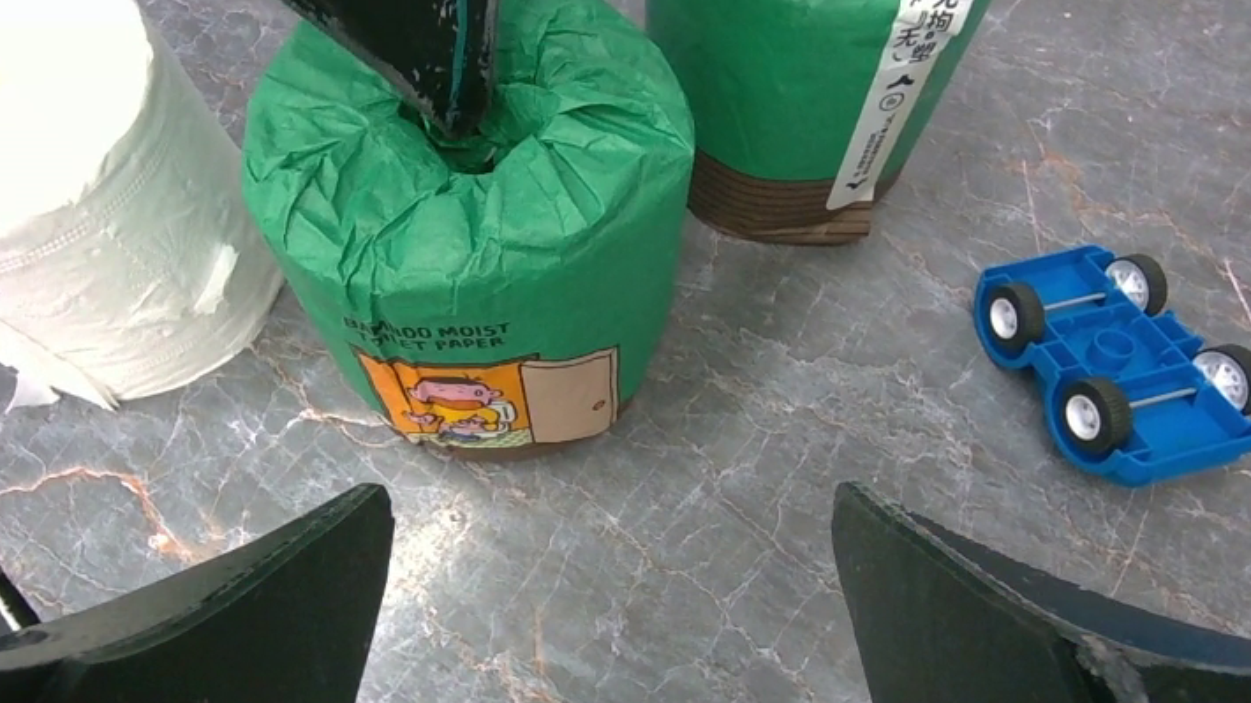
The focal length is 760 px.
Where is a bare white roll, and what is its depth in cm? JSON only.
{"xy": [69, 240], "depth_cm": 20.7}
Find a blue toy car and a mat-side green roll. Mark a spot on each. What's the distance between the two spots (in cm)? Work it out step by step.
Blue toy car: at (1153, 399), depth: about 24.9 cm
Mat-side green roll: at (480, 254), depth: about 16.8 cm
Offset across the image: about 20.9 cm
Depth offset = 24.9 - 16.8 = 8.1 cm
Distance = sqrt(offset across the image^2 + depth offset^2) = sqrt(20.9^2 + 8.1^2) = 22.4 cm
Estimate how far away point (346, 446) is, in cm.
27.7
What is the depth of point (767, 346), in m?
0.293
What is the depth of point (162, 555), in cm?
26.2
